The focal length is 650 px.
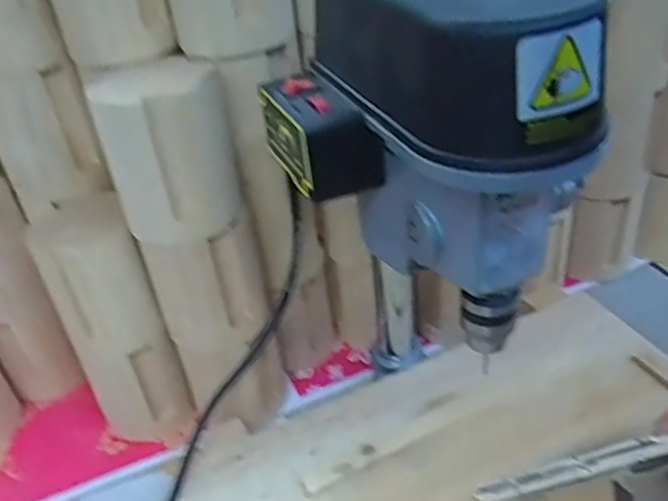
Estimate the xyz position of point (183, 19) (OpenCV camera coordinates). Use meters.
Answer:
(-0.096, -0.147, 0.411)

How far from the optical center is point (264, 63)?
42.2cm

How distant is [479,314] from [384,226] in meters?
0.072

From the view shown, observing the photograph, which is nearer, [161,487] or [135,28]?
[135,28]

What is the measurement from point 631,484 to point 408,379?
0.214 meters

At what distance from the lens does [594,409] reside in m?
0.489

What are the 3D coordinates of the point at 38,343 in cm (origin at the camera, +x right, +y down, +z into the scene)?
(-25.4, 8.0, 55.7)

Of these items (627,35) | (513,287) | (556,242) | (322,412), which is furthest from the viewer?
(556,242)

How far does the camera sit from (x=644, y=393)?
0.494 meters

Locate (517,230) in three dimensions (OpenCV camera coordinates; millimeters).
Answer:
(89, -10, 316)

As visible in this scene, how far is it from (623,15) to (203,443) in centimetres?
42.6

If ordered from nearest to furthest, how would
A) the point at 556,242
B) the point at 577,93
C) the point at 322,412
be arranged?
the point at 577,93, the point at 322,412, the point at 556,242

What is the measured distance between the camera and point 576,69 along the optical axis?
0.248 metres

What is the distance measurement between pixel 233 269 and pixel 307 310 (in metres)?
0.118

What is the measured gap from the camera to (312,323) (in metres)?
0.566

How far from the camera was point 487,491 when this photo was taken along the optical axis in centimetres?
34.0

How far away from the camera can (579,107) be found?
0.856 ft

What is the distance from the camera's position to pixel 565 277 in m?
0.624

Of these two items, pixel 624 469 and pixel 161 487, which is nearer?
pixel 624 469

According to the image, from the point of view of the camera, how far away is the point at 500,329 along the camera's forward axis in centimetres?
35.8

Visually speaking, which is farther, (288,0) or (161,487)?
(161,487)

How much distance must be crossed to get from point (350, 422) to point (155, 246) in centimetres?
19.9

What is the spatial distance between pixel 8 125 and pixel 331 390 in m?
0.324
